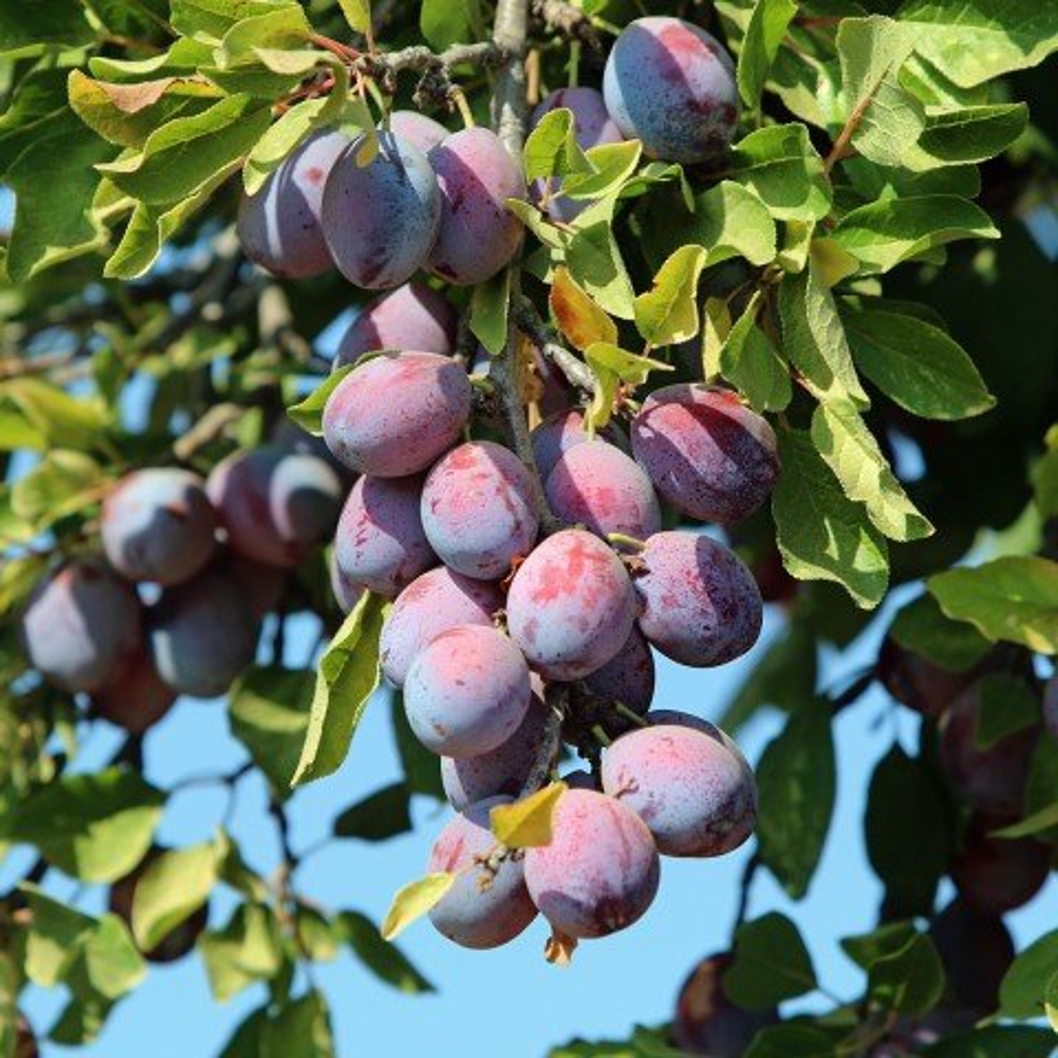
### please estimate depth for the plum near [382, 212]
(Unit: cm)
roughly 91.4 centimetres

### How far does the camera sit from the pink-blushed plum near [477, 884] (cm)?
roughly 86.5 centimetres

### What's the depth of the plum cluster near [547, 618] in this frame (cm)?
roughly 85.5 centimetres

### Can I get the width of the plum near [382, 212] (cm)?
roughly 3.2 centimetres

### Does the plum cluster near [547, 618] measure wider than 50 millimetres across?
yep

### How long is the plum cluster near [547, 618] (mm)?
roughly 172 millimetres

